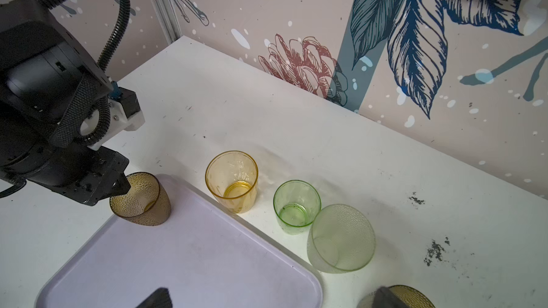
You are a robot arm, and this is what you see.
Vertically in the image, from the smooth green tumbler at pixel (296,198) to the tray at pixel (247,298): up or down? Down
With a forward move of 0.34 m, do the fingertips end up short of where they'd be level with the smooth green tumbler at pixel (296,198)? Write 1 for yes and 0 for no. 0
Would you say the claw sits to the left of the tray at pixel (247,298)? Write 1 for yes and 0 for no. 0
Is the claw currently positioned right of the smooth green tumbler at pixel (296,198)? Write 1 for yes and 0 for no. 0
